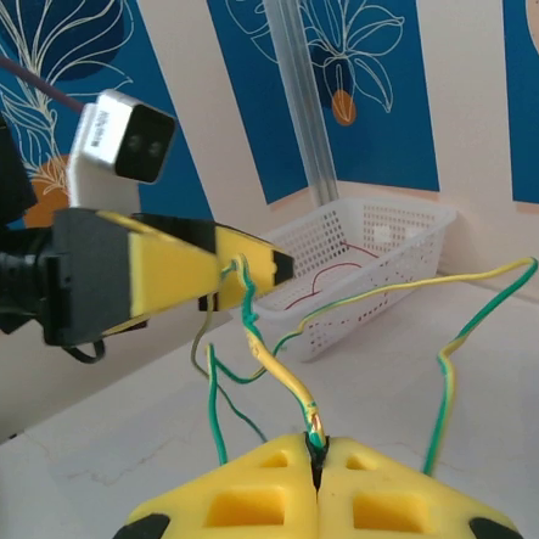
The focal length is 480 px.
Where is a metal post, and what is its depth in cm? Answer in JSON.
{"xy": [285, 21], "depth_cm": 78.2}
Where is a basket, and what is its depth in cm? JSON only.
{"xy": [353, 246], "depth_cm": 89.1}
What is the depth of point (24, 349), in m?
0.698
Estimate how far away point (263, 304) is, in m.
0.801
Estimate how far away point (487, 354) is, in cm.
56.9
